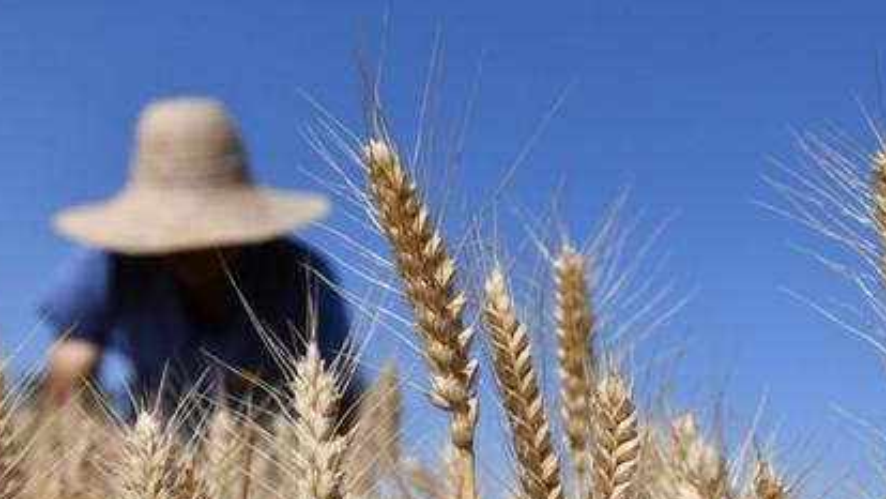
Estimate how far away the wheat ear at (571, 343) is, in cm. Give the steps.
Opposite edges: (573, 245), (579, 470)
Actual span ≈ 8.2 cm
Span in pixels = √((579 − 573)² + (470 − 245)²) = 225 px
Focal length ≈ 1220 px
Depth = focal length × actual span ÷ span in pixels = 1220 × 8.2 ÷ 225 = 44.5 cm
